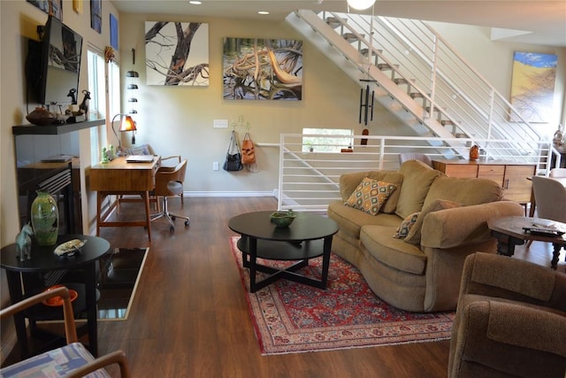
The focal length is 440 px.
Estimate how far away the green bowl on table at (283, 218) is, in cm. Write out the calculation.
Opposite edges: (269, 218), (296, 215)
True size ≈ 21.1 cm
Apparent size = √((296 - 269)² + (218 - 215)²) = 27 px
Depth = focal length × true size / apparent size = 440 × 21.1 / 27 = 343.9 cm
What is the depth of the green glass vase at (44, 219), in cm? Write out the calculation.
Opposite edges: (44, 191), (44, 246)
True size ≈ 31.3 cm
Apparent size = 246 - 191 = 55 px
Depth = focal length × true size / apparent size = 440 × 31.3 / 55 = 250.4 cm
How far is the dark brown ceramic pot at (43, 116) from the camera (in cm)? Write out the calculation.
Opposite edges: (25, 117), (56, 117)
True size ≈ 19.1 cm
Apparent size = 56 - 25 = 31 px
Depth = focal length × true size / apparent size = 440 × 19.1 / 31 = 271.1 cm
